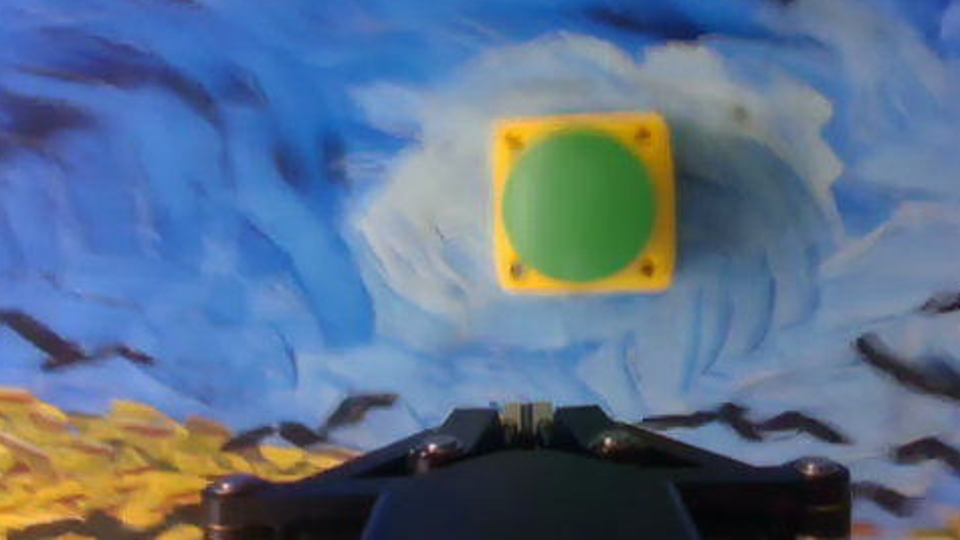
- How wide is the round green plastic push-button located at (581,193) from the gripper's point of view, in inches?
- 2.3 in
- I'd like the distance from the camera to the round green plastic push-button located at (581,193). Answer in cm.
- 34.1 cm
